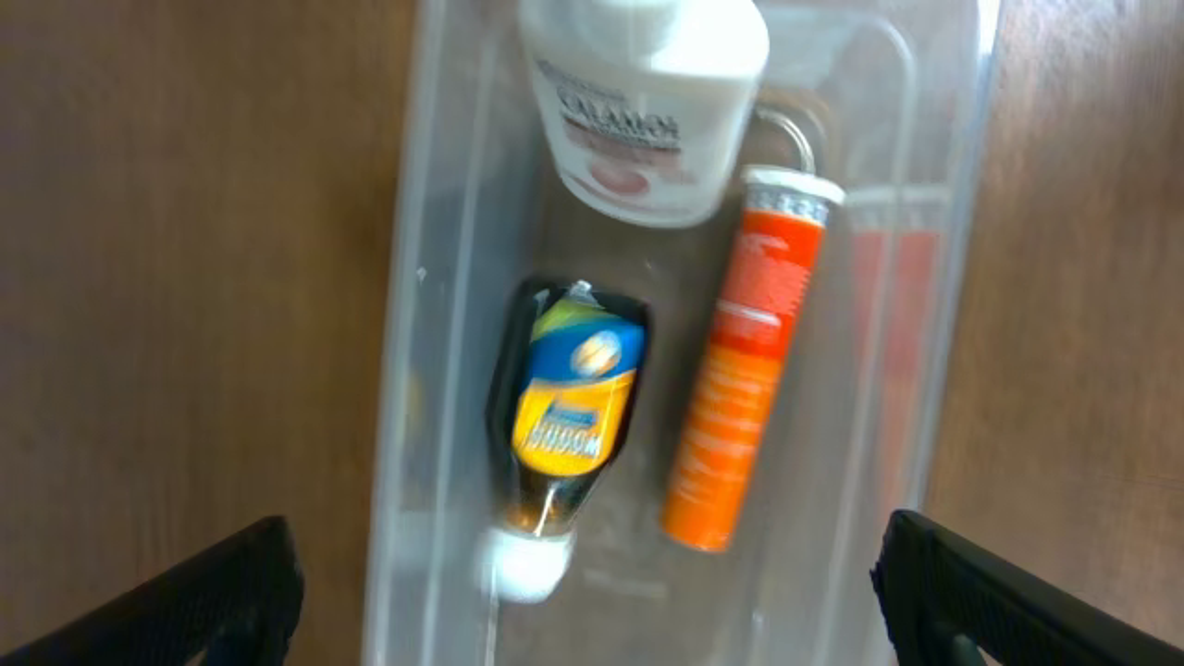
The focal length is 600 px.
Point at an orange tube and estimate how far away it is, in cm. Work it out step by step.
Pixel: (790, 197)
Edge pixels: (704, 550), (797, 173)
Span in pixels = √((797 - 704)² + (550 - 173)²) = 388 px
Physical span ≈ 13.6 cm
Depth = focal length · physical span / span in pixels = 600 · 13.6 / 388 = 21.0 cm
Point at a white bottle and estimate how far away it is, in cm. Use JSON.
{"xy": [648, 65], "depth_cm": 14.0}
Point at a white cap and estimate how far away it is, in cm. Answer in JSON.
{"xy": [524, 557], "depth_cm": 23.7}
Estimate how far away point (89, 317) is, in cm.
28.3
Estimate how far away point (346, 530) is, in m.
0.274
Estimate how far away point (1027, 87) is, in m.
0.217
